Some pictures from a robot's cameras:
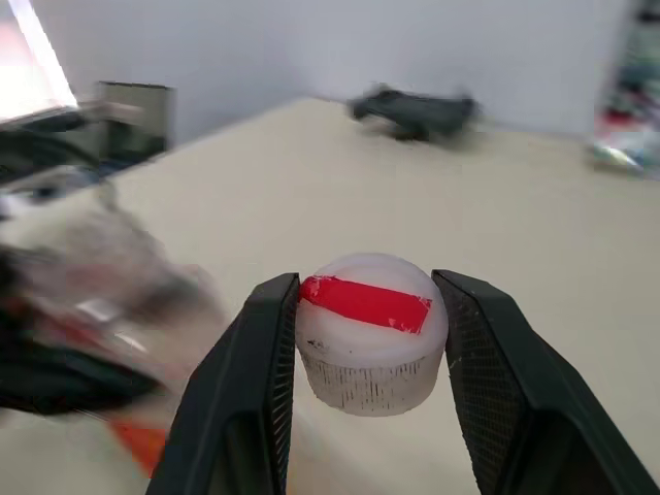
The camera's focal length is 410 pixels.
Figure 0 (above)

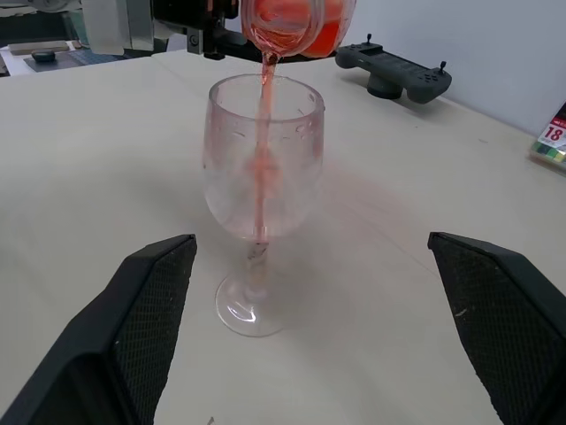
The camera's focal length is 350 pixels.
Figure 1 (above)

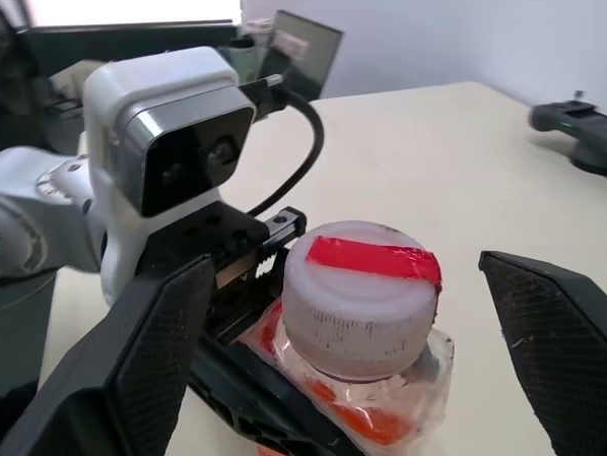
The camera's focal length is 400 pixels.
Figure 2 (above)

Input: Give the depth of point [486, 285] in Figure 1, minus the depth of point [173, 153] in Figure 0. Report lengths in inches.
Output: -27.4 inches
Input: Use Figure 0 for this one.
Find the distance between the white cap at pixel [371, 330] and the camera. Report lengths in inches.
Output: 3.2 inches
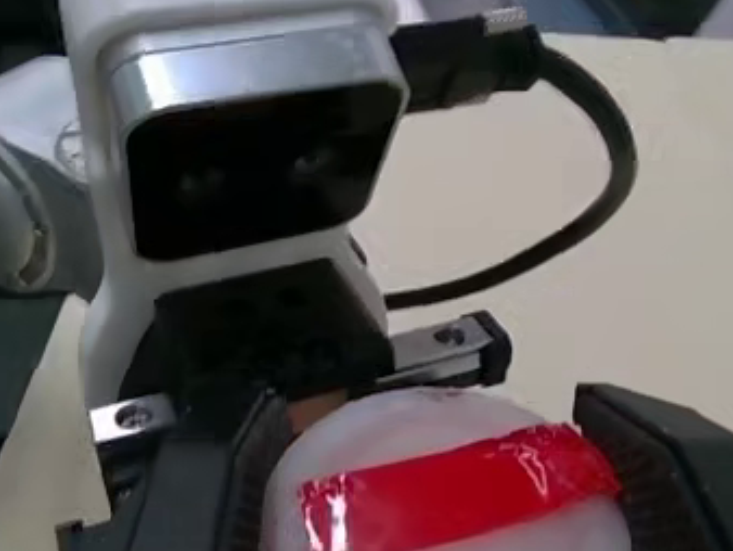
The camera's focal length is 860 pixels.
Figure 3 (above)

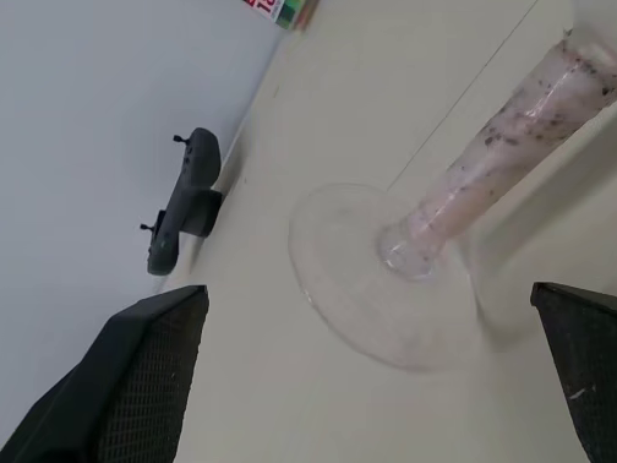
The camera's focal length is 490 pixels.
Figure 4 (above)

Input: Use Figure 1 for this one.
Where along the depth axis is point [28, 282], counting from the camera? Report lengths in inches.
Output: 10.9 inches
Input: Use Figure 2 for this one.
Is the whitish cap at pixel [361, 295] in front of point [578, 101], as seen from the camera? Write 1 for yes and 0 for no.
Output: 1
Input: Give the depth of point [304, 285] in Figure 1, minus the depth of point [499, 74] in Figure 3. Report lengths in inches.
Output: 5.4 inches
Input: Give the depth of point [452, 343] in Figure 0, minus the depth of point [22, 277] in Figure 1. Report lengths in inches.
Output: -7.7 inches
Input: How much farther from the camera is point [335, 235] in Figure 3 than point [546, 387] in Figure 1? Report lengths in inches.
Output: 4.4 inches
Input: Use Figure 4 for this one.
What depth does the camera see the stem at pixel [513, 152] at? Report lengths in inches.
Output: 4.5 inches
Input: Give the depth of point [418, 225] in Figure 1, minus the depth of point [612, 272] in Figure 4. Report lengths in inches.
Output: 10.2 inches
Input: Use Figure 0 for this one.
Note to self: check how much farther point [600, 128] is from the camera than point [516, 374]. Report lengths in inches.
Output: 17.4 inches
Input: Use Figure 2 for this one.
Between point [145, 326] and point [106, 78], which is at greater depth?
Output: point [106, 78]
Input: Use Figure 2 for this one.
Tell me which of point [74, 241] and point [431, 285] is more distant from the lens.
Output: point [74, 241]
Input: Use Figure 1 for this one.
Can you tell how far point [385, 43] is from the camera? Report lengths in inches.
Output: 27.6 inches
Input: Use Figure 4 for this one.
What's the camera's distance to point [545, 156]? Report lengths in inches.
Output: 4.5 inches
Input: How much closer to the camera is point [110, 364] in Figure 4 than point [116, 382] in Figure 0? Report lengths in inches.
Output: 2.8 inches
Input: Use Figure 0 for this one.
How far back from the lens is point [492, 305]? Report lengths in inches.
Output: 2.9 inches
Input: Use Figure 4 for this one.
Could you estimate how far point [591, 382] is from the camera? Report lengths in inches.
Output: 3.1 inches
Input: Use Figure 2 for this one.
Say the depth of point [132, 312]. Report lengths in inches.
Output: 2.7 inches
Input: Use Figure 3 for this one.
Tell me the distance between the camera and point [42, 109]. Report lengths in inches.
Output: 9.8 inches
